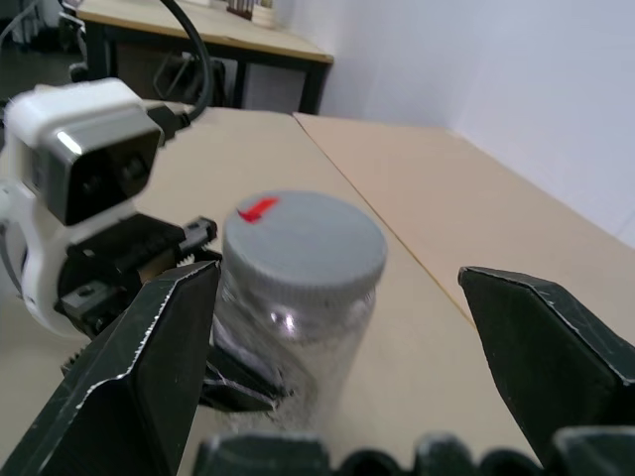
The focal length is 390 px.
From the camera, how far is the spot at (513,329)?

Approximately 7.9 centimetres.

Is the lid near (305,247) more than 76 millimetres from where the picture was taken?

Yep

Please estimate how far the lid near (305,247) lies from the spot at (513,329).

Just about 5.8 centimetres.

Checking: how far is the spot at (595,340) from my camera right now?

6.2 centimetres from the camera.

